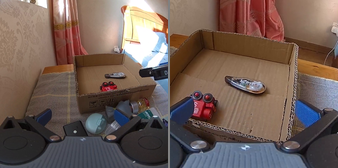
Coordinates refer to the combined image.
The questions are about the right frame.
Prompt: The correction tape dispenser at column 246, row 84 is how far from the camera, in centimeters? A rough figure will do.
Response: Somewhere near 31 centimeters.

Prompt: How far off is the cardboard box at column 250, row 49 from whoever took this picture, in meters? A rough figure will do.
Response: The camera is 0.39 meters from the cardboard box at column 250, row 49.

